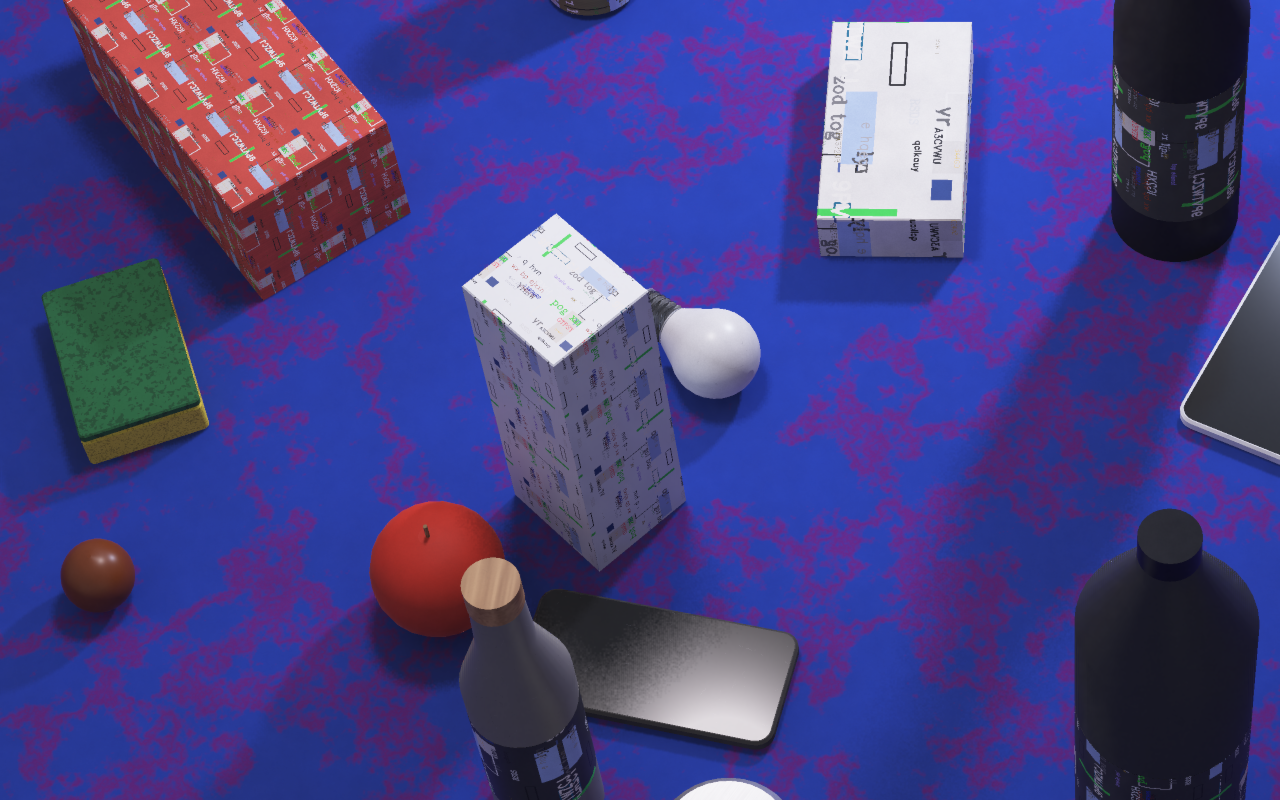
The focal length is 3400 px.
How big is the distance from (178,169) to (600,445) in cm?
38.8

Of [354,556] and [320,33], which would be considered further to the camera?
[320,33]

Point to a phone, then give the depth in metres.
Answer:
(673,667), 1.905 metres

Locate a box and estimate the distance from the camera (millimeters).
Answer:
(896, 140), 2059 millimeters

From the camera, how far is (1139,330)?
6.589 ft

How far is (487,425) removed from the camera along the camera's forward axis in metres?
2.021

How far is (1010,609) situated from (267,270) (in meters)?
0.504

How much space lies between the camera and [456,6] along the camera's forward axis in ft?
7.246

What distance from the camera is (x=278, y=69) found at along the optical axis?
6.807 ft

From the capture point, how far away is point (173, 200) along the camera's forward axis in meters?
2.143

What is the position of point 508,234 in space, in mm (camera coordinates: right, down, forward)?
(-81, -102, 2099)

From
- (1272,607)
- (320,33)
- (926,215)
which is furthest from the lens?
(320,33)

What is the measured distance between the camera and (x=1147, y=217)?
2.006 metres

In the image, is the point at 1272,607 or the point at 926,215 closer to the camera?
the point at 1272,607

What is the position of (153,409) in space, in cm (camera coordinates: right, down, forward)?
(-28.9, 0.6, 201.5)

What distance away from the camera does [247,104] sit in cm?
206.2

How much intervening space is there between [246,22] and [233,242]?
0.461 ft

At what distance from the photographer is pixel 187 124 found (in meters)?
2.058

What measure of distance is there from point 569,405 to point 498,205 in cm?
32.3
